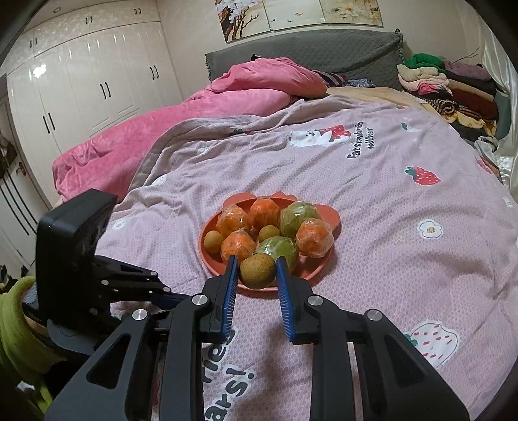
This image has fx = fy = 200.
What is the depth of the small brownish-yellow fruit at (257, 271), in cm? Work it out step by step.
True span ≈ 2.2 cm
Opposite edges: (257, 253), (257, 289)
Apparent span = 289 − 253 = 36 px
Distance from the camera = focal length × true span ÷ apparent span = 200 × 2.2 ÷ 36 = 12.2 cm
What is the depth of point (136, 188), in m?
0.377
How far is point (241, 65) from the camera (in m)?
0.802
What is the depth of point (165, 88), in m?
2.146
